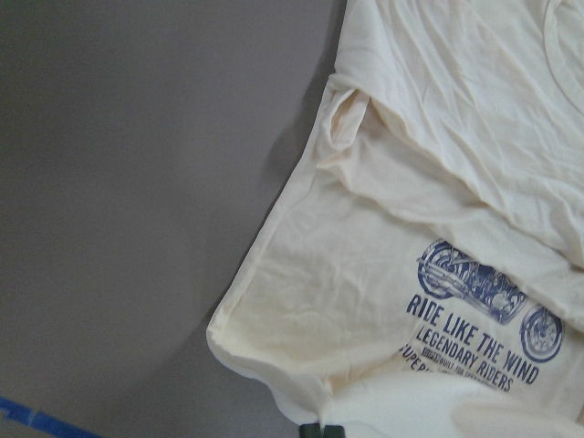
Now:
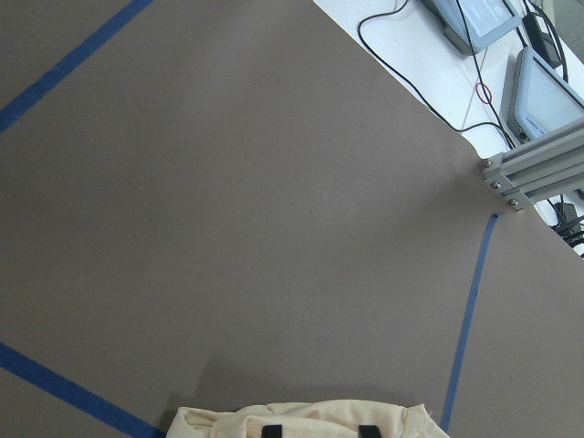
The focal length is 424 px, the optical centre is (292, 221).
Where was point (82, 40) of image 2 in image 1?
out of view
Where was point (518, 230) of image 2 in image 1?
out of view
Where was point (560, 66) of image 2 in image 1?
out of view
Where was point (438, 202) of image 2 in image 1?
out of view
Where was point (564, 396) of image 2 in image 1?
out of view
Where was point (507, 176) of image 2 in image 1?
out of view
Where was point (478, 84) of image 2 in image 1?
out of view
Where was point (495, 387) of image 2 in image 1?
out of view
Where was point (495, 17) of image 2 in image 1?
out of view
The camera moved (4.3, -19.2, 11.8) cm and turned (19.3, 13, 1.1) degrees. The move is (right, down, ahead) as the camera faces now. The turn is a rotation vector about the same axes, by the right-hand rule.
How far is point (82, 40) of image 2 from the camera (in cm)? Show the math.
Match in image 1: out of view, so can't triangulate
Estimated depth ≈ 29.4 cm
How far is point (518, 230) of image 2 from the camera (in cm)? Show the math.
Match in image 1: out of view, so can't triangulate
Estimated depth ≈ 49.4 cm
